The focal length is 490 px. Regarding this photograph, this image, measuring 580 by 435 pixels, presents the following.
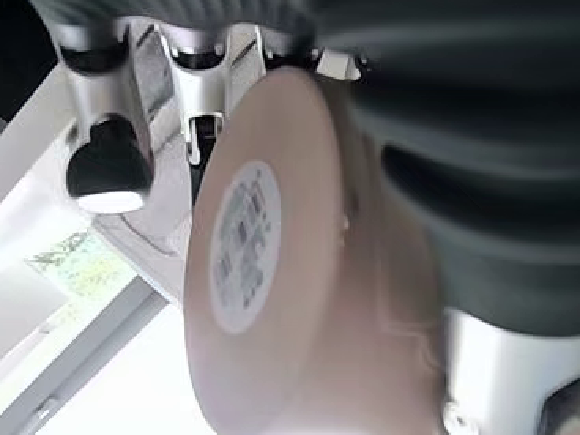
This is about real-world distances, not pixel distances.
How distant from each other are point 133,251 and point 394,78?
1041 millimetres

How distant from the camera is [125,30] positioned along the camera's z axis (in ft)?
0.333

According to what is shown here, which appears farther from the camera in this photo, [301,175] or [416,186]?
[301,175]

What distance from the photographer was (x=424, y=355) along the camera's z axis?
0.078 metres

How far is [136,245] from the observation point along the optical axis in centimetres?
102.8

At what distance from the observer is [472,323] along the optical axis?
64mm

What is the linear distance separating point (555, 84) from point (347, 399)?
5.5 cm

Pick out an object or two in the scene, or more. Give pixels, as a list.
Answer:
- mug (297, 284)

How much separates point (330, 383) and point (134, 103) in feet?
0.289

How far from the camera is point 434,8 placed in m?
0.047

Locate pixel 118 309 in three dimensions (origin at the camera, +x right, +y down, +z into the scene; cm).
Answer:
(-50.9, 27.6, 141.5)

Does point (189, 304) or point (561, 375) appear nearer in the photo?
point (561, 375)

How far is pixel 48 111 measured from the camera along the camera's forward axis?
449mm

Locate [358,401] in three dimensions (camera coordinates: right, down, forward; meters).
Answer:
(0.011, 0.030, 0.078)

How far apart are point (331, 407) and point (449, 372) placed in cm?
2.0

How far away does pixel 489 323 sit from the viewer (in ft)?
0.202

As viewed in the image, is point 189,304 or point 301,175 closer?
point 301,175

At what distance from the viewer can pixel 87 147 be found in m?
0.119
